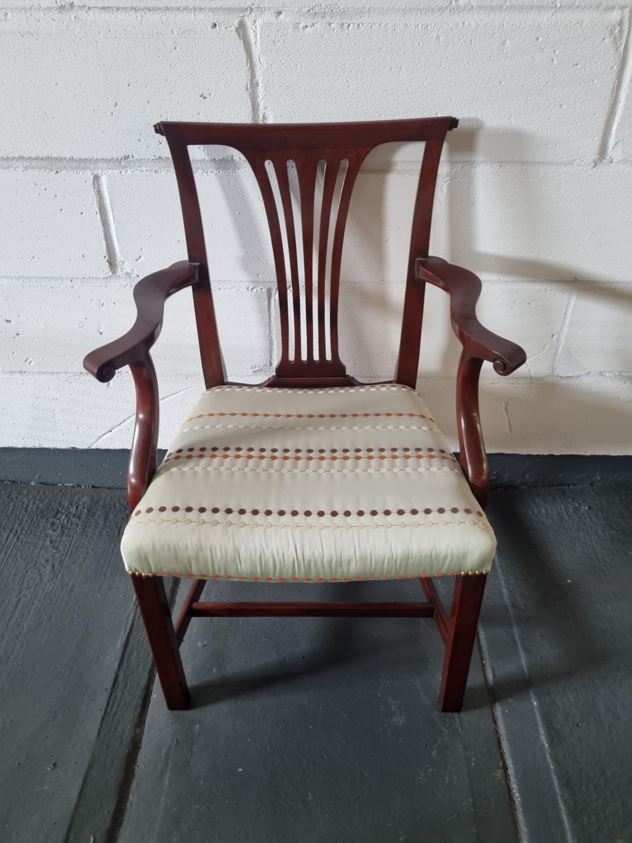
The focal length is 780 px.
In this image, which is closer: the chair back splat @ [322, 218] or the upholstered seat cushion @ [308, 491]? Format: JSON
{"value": "upholstered seat cushion"}

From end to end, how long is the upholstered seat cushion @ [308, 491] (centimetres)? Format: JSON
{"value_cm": 44.3}

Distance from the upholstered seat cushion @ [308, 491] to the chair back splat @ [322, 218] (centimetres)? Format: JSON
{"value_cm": 45.7}

